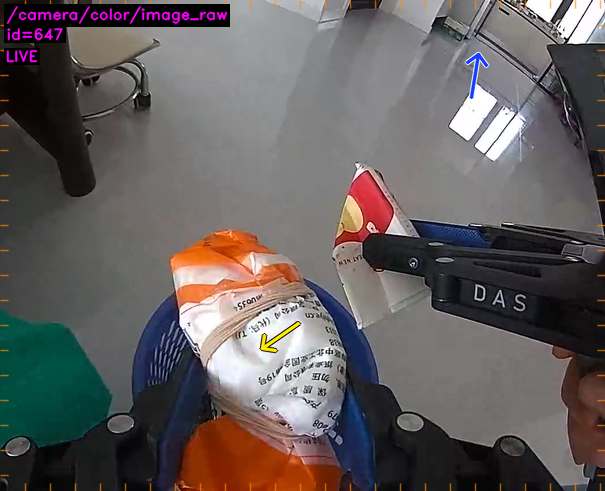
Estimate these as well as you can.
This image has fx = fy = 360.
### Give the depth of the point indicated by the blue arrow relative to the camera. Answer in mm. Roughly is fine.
~3095 mm

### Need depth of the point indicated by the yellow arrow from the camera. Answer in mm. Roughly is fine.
~95 mm

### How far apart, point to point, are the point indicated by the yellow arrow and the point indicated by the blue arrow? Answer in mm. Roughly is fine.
~4143 mm

